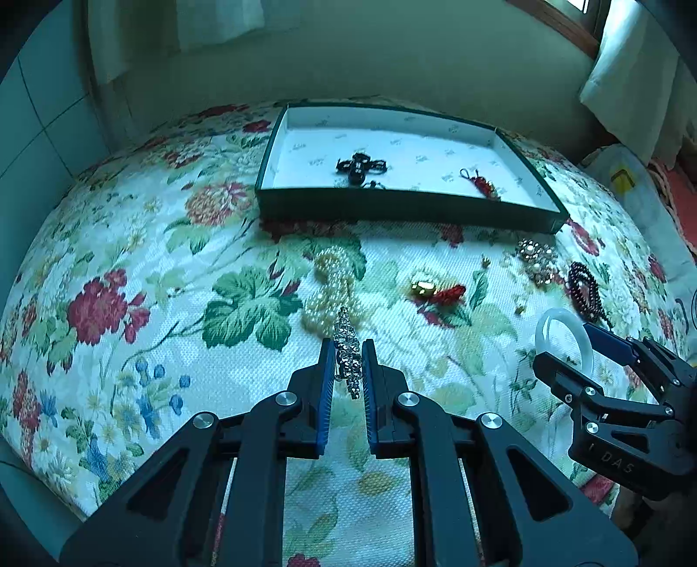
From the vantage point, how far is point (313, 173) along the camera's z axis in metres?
0.262

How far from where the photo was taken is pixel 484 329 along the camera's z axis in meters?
0.179

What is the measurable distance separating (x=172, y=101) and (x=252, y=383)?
2.182ft

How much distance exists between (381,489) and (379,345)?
0.091 m

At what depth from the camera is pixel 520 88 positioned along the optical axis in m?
0.455

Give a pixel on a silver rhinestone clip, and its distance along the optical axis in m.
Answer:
[347, 349], 0.122 m

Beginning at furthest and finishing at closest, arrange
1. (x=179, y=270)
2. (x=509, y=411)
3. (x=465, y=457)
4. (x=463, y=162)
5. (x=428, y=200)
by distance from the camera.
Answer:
(x=463, y=162) → (x=428, y=200) → (x=179, y=270) → (x=509, y=411) → (x=465, y=457)

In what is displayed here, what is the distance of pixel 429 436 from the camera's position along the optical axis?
0.062 meters

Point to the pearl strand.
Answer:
(330, 291)

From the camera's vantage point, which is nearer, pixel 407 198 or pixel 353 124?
pixel 407 198

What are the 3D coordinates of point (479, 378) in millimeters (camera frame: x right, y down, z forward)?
(88, 65, 158)

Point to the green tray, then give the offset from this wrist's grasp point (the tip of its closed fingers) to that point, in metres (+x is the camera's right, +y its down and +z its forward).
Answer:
(405, 206), offset (0.049, -0.098, 0.088)

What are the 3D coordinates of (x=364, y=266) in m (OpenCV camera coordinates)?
(0.012, -0.012, 0.202)

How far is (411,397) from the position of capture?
7.9 cm

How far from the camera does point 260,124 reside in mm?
375

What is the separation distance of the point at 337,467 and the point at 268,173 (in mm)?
241

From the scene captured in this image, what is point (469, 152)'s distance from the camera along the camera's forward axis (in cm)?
33.3

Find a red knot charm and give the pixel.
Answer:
(479, 183)

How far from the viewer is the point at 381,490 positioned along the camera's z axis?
117 mm

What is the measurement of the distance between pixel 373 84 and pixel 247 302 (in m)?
0.560

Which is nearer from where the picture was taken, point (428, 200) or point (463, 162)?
point (428, 200)
